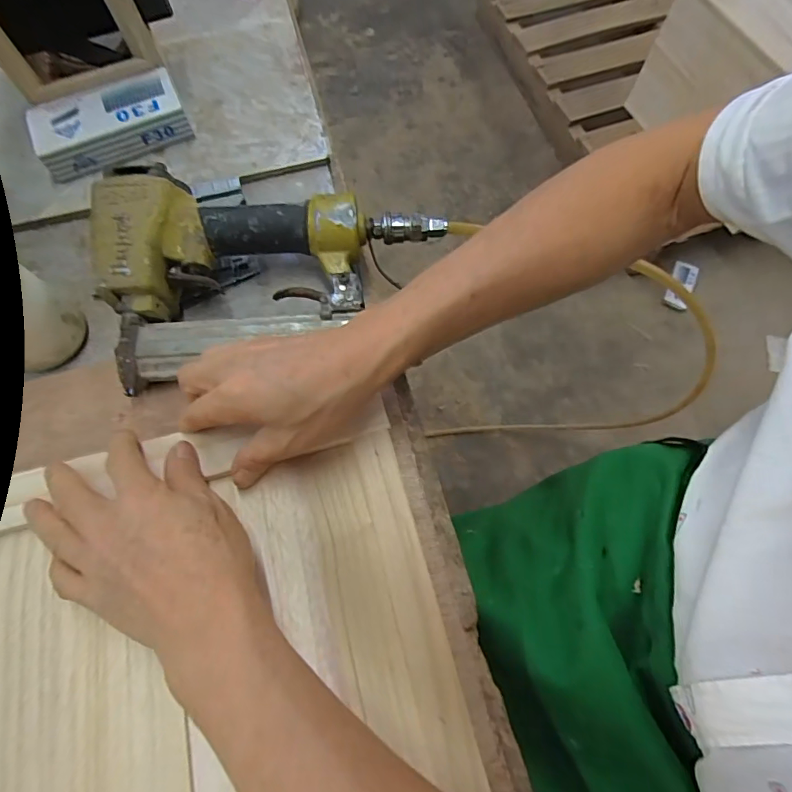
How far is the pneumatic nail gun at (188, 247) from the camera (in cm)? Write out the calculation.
Edge pixels: (116, 344), (447, 229)
Actual span ≈ 26.2 cm
Span in the image = √((447 - 116)² + (344 - 229)²) = 350 px
Focal length ≈ 480 px
Depth = focal length × actual span / span in the image = 480 × 26.2 / 350 = 35.9 cm
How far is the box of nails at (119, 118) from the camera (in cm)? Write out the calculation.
Edge pixels: (34, 150), (181, 104)
Actual span ≈ 13.7 cm
Span in the image = √((181 - 34)² + (150 - 104)²) = 154 px
Depth = focal length × actual span / span in the image = 480 × 13.7 / 154 = 42.7 cm
